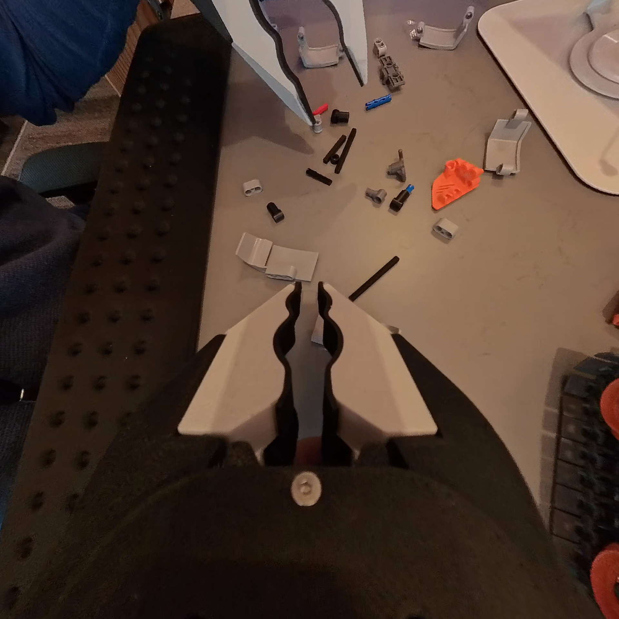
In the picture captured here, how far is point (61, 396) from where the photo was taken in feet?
0.53

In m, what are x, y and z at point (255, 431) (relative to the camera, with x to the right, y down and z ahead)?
(-0.014, 0.031, 0.067)

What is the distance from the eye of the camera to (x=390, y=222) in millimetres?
199

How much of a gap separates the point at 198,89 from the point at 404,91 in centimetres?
18.6

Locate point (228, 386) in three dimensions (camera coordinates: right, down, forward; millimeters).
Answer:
(-23, 22, 75)

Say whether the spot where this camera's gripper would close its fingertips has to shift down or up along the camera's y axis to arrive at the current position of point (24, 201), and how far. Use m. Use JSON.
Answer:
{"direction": "up", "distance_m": 0.079}

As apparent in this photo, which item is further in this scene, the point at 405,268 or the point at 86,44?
the point at 86,44

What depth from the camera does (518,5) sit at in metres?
0.25

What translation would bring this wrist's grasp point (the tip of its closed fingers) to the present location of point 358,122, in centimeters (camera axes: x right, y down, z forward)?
(4.3, -15.1, 7.8)

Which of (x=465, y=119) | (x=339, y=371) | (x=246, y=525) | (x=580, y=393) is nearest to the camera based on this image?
(x=246, y=525)

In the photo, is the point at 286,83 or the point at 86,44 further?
the point at 86,44

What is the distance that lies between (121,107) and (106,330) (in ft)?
0.69

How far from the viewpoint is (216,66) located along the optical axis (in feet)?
0.82

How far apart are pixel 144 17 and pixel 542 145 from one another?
758mm

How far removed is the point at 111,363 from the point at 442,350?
21.2cm

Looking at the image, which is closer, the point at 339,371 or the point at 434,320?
the point at 339,371

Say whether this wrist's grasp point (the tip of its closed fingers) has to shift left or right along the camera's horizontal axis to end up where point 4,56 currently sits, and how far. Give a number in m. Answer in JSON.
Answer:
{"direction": "left", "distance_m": 0.262}

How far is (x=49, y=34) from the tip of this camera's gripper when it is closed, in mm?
327

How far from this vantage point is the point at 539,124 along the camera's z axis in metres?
0.21

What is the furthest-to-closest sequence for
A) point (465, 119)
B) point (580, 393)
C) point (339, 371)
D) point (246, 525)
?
1. point (465, 119)
2. point (580, 393)
3. point (339, 371)
4. point (246, 525)

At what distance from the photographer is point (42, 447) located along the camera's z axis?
6.09 inches

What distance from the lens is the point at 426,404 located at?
70 millimetres

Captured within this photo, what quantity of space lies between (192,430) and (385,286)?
15.4 cm

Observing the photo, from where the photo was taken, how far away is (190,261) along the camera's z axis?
7.50 inches

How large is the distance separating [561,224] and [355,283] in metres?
0.15

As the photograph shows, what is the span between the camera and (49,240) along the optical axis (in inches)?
8.55

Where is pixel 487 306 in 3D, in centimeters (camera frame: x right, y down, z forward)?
(11.9, -0.2, 17.4)
